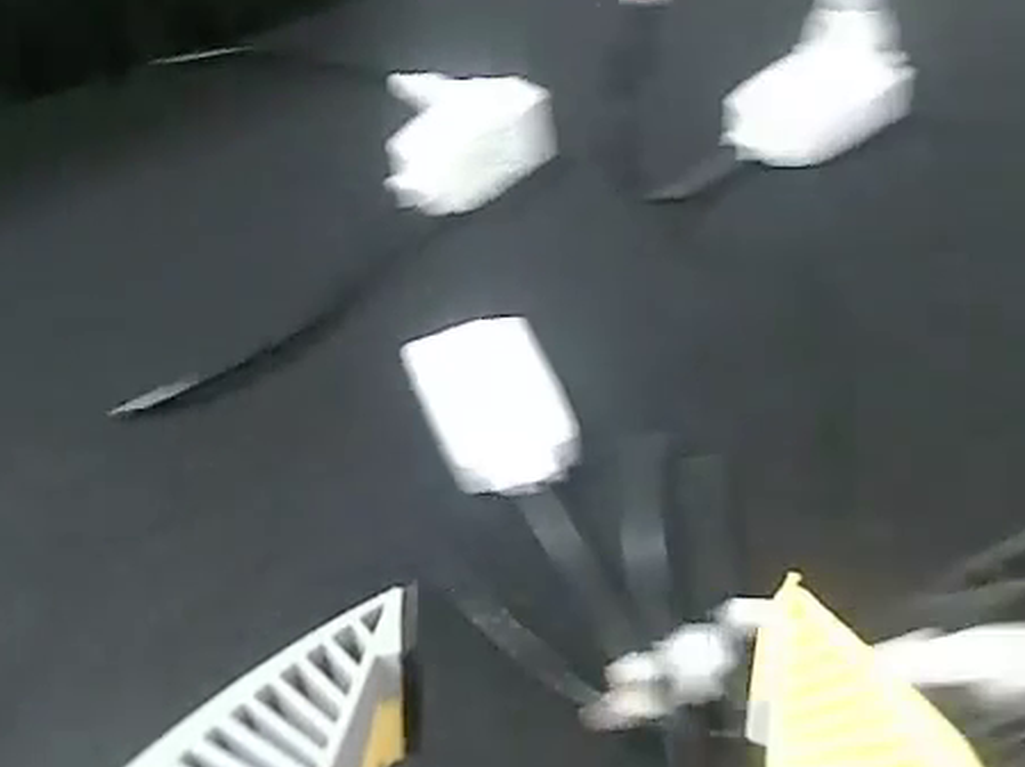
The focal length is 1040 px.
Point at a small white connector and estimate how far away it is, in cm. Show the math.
Location: (478, 135)
Edge pixels: (386, 143), (555, 143)
Size in the image = 555 - 386 = 169 px
Physical size: about 6.0 cm
Distance = focal length * physical size / size in the image = 1040 * 6.0 / 169 = 36.9 cm
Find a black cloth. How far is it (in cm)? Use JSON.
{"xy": [943, 332], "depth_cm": 30.0}
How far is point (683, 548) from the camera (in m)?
0.271
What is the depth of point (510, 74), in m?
0.386
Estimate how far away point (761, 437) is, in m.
0.287
